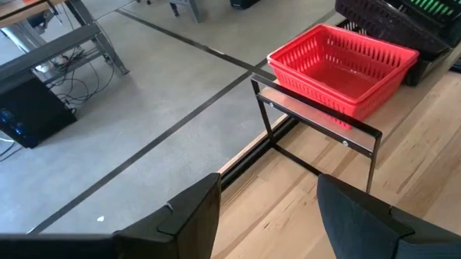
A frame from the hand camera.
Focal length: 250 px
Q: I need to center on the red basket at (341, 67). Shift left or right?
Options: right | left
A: right
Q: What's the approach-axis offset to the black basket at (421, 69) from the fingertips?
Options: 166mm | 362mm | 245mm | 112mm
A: 245mm
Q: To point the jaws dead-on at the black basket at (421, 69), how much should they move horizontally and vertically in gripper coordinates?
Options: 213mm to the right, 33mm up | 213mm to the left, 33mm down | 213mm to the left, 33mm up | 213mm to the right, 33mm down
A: 213mm to the right, 33mm up
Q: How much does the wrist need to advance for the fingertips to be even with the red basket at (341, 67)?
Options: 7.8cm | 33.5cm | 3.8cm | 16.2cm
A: 33.5cm
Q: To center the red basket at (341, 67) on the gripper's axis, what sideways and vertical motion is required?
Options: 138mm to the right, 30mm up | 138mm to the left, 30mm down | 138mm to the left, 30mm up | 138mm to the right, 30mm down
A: 138mm to the right, 30mm up
